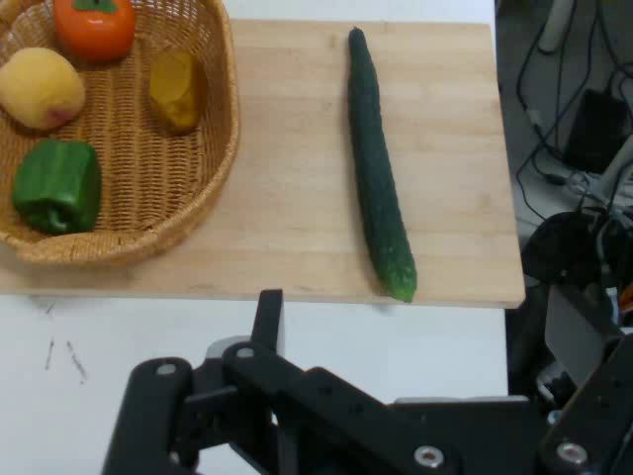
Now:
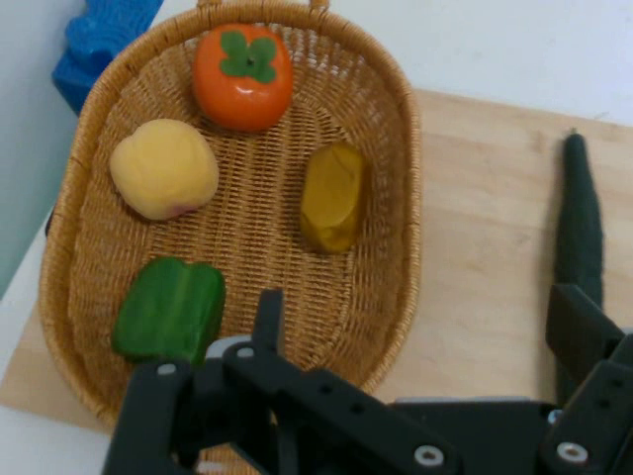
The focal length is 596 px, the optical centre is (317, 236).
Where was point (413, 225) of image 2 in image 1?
[231, 85]
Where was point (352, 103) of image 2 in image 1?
[187, 31]
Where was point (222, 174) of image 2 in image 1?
[90, 95]
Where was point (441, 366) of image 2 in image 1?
[277, 197]
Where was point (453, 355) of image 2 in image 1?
[285, 188]
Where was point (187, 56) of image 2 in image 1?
[48, 11]
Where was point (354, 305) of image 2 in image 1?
[205, 165]
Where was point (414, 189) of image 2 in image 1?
[229, 63]
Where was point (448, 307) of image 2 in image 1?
[278, 158]
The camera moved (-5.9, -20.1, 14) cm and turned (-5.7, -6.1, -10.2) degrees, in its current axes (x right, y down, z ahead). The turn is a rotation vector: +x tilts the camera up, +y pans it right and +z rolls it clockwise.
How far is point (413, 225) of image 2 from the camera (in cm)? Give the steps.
Match in image 1: (231, 85)
Lens distortion: small
Without the rotation = (231, 85) rotated by (5.7, 6.1, 10.2) degrees = (327, 14)
Parallax in y = 14 - 225 = -211 px
Pixels from centre = 14 - 236 = -222 px
Depth = (focal length × move down - pixels from centre × move ahead) / parallax = (596 × (-20.1) - (-222) × 14) / (-211) = (-11979.6 - (-3108)) / (-211) = -8871.6 / (-211) = 42.0 cm
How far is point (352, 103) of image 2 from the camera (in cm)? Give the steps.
Match in image 1: (187, 31)
Lens distortion: small
Without the rotation = (187, 31) rotated by (5.7, 6.1, 10.2) degrees = (292, -49)
Parallax in y = -49 - 103 = -152 px
Pixels from centre = -49 - 236 = -285 px
Depth = (focal length × move down - pixels from centre × move ahead) / parallax = (596 × (-20.1) - (-285) × 14) / (-152) = (-11979.6 - (-3990)) / (-152) = -7989.6 / (-152) = 52.6 cm
